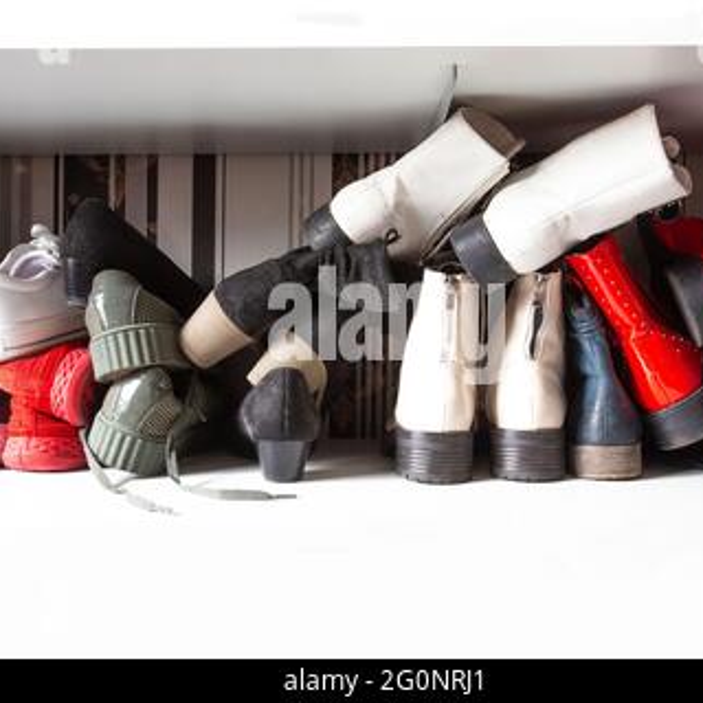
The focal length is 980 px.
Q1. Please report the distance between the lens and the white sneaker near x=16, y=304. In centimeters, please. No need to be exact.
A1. About 84 centimeters.

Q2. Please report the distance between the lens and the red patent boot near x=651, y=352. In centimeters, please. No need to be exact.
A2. About 81 centimeters.

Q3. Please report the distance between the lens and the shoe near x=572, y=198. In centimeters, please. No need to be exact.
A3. About 77 centimeters.

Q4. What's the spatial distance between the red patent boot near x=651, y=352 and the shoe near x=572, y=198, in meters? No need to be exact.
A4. About 0.15 meters.

